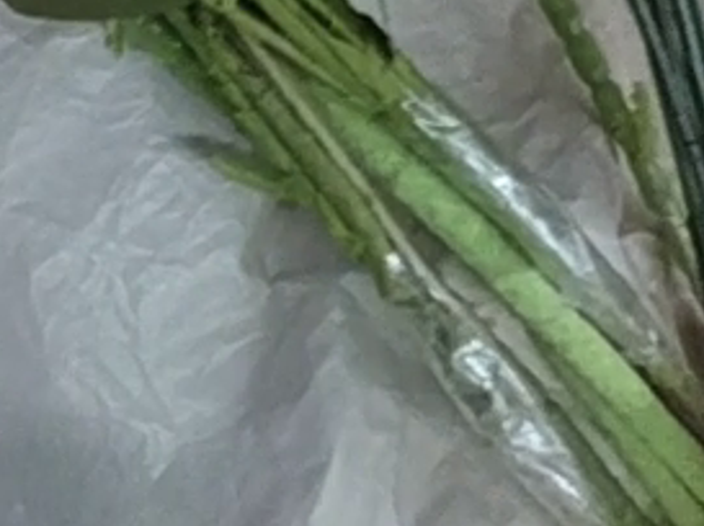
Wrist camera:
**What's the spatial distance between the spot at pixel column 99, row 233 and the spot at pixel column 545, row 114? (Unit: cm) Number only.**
7

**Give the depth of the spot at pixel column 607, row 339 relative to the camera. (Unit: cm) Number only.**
13

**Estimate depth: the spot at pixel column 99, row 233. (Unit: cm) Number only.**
11

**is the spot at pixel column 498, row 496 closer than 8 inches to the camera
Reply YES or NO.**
YES

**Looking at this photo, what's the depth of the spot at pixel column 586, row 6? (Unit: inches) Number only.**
6

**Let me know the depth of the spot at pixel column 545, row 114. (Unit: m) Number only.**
0.14

